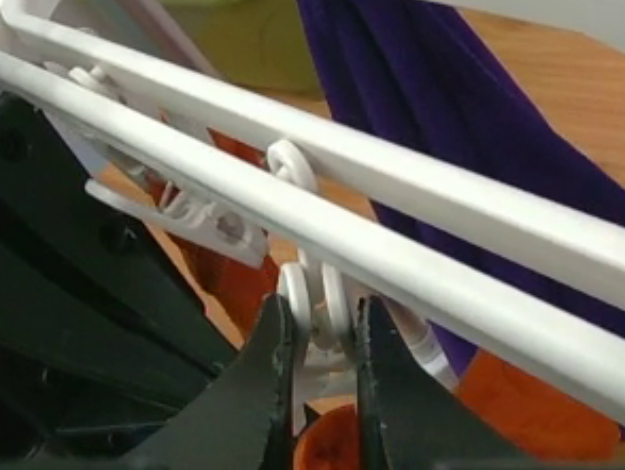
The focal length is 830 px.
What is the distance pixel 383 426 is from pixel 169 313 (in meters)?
0.11

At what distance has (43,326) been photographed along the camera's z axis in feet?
0.60

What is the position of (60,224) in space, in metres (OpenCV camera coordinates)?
(-0.057, -0.003, 0.188)

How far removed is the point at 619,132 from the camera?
0.62 meters

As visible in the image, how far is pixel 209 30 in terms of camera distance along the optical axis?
79.6 cm

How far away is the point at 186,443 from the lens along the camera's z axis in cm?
8.5

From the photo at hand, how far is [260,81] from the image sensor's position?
2.815 feet

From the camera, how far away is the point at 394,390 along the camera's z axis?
0.330 ft

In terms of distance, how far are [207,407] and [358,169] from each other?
48mm

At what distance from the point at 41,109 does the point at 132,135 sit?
1.82 inches

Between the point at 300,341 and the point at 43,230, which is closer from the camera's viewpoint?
the point at 300,341

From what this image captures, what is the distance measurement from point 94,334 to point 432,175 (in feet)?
0.33

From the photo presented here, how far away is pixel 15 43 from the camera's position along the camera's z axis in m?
0.21

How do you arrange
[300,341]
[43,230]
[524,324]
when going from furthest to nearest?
[43,230] > [300,341] > [524,324]

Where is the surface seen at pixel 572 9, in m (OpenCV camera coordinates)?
(0.040, -0.035, 0.124)

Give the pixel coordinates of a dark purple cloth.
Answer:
(413, 101)

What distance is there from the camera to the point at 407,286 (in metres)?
0.11

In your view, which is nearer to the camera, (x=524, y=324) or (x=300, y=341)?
(x=524, y=324)
